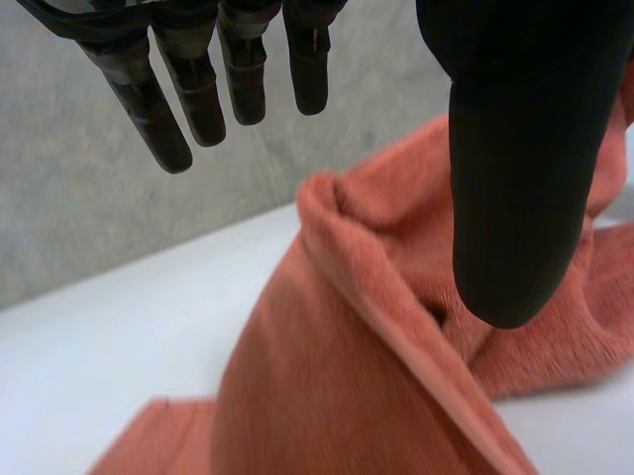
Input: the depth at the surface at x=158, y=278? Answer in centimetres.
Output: approximately 58.7 centimetres
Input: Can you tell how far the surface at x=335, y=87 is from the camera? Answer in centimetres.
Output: approximately 72.2 centimetres
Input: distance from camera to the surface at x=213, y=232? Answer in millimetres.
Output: approximately 723 millimetres
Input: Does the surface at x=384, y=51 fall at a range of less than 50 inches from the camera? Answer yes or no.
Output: yes
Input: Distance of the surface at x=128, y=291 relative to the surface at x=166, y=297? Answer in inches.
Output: approximately 3.8 inches
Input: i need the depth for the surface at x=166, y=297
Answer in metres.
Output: approximately 0.517 metres
